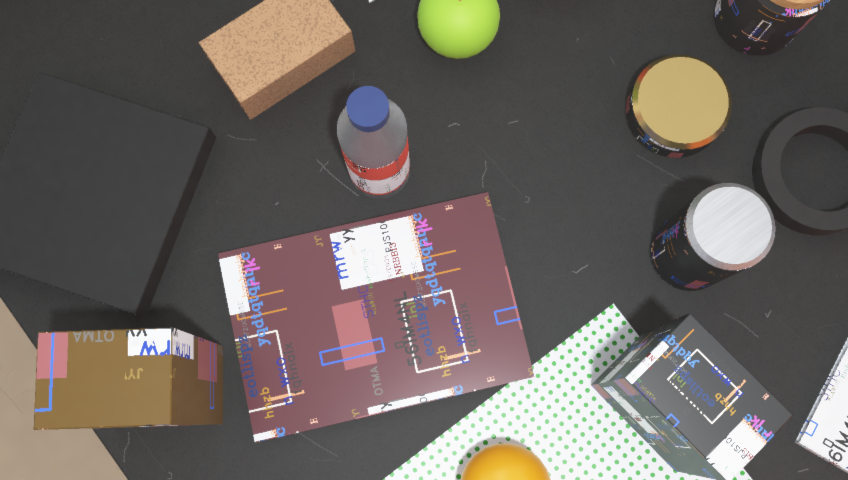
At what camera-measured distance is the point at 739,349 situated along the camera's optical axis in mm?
799

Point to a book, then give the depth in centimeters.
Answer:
(373, 316), 79.5 centimeters

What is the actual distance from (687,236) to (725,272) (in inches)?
1.58

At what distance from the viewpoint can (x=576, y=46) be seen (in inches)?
33.49

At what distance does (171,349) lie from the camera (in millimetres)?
638

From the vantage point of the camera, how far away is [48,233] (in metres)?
0.79

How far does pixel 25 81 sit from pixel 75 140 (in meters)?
0.09

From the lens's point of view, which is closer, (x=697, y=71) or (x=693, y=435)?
(x=693, y=435)

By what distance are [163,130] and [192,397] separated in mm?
244

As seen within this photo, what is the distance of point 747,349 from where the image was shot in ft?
2.62

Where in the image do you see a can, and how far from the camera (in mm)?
(713, 237), 693 mm

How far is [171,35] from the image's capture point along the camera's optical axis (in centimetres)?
85.4

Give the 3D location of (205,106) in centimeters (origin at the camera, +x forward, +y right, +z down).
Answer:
(84.1, -19.4, -11.9)

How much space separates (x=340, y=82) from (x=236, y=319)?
0.751 ft

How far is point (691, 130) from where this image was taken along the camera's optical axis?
0.80m

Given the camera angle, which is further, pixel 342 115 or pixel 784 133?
pixel 784 133

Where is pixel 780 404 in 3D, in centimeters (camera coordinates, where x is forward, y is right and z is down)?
(64.8, 24.4, 11.3)

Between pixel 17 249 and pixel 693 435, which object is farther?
pixel 17 249

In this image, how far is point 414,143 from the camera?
83.4 centimetres
